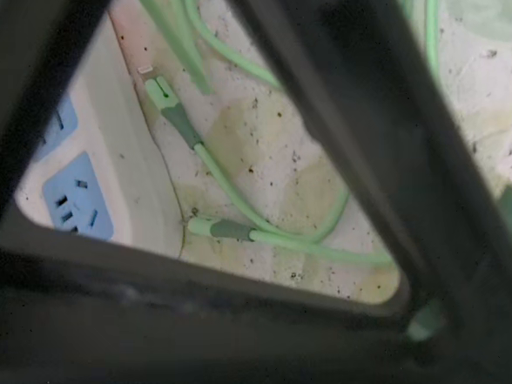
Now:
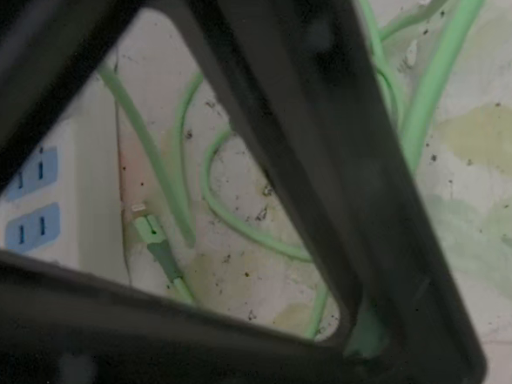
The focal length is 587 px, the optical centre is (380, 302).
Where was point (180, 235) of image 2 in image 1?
[196, 91]
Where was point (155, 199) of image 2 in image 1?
[163, 59]
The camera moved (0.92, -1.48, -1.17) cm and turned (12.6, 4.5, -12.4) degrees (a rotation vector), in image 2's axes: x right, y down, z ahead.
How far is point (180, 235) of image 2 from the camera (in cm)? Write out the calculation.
Same point in image 1: (196, 91)
Lens distortion: small, but non-square pixels can throw off triangulation
Depth by eye ≈ 25.1 cm
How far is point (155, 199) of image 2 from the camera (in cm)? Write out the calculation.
Same point in image 1: (163, 59)
Lens distortion: small, but non-square pixels can throw off triangulation
Depth by eye ≈ 26.1 cm
